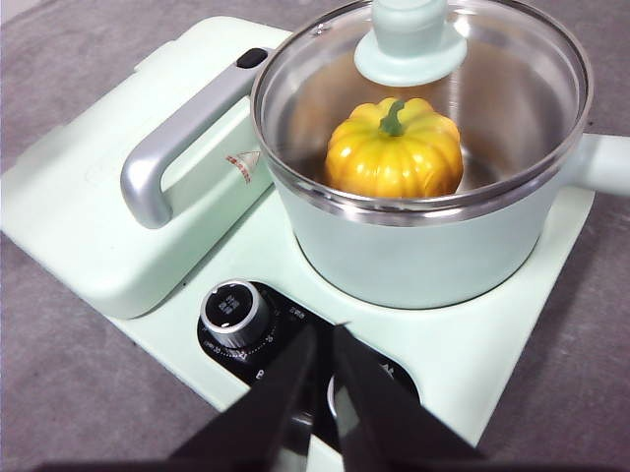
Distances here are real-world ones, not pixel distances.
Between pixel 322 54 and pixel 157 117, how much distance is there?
0.14 metres

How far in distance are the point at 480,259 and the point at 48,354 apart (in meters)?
0.31

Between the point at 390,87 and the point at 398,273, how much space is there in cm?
8.7

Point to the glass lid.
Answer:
(492, 59)

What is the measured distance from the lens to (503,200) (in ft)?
0.57

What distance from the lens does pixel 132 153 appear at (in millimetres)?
247

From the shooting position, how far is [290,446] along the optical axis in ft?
0.28

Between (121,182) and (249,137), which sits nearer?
(121,182)

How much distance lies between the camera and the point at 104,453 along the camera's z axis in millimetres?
279

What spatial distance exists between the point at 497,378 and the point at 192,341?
0.16 meters

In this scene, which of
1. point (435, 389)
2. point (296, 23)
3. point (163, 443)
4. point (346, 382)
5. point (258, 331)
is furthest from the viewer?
point (296, 23)

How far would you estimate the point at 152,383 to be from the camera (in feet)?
0.99

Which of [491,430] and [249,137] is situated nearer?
[491,430]

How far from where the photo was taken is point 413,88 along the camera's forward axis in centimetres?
19.7

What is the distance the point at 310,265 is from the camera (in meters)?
0.27

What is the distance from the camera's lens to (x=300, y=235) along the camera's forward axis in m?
0.25

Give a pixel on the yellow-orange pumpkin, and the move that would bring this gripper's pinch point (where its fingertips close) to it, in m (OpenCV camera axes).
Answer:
[394, 149], offset (0.037, -0.075, 0.115)

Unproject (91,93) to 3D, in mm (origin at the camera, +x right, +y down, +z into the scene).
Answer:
(-273, -166, 525)

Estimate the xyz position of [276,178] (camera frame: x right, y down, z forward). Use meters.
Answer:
(-0.022, -0.027, 0.210)
